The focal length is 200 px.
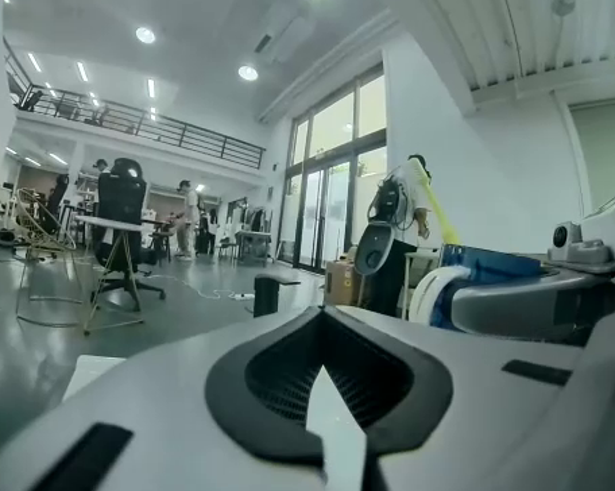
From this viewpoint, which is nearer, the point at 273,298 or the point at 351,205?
the point at 273,298

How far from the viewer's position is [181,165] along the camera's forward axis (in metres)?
4.530

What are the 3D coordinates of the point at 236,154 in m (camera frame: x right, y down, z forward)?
(-2.184, -2.702, 5.562)

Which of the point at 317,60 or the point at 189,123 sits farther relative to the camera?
the point at 189,123

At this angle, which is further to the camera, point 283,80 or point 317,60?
point 283,80

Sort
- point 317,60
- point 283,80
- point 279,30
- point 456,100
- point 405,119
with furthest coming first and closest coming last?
point 283,80 → point 317,60 → point 279,30 → point 405,119 → point 456,100

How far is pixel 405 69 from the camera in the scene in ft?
7.252

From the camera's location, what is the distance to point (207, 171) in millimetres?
4986

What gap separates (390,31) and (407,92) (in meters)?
1.651

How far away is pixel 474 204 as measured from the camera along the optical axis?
174.8cm

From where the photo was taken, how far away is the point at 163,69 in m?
3.686

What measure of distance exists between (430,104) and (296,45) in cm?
343.5

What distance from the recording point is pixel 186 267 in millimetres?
3088

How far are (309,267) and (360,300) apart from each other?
2.183m

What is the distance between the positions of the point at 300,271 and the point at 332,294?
6.119 feet

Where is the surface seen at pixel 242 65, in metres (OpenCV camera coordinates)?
(-1.817, -4.656, 3.947)

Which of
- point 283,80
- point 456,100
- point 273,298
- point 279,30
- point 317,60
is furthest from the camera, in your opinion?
point 283,80

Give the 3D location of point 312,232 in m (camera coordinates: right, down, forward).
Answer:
(0.102, -0.276, 4.398)

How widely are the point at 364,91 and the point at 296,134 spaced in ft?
8.134

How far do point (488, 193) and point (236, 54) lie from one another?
236.94 inches

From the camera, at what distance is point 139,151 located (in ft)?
12.708

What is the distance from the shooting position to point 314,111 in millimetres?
4572

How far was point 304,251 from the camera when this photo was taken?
181.32 inches
